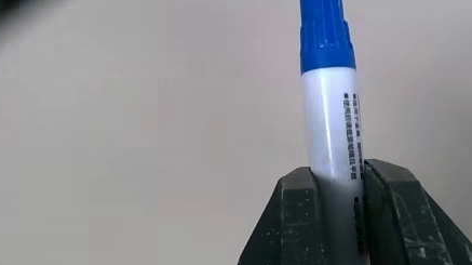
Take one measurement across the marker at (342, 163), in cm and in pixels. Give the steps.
Physical span ~ 1.2 cm
Endpoints: (311, 167), (363, 162)
Span in pixels = sqrt((363 - 311)**2 + (167 - 162)**2) = 52 px
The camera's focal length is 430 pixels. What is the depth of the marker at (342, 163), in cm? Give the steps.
Distance = focal length * physical span / span in pixels = 430 * 1.2 / 52 = 9.9 cm
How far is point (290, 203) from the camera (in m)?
0.078
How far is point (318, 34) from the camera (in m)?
0.099
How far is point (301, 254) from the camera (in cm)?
6.6
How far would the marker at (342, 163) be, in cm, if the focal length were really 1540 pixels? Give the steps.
Distance = focal length * physical span / span in pixels = 1540 * 1.2 / 52 = 35.5 cm
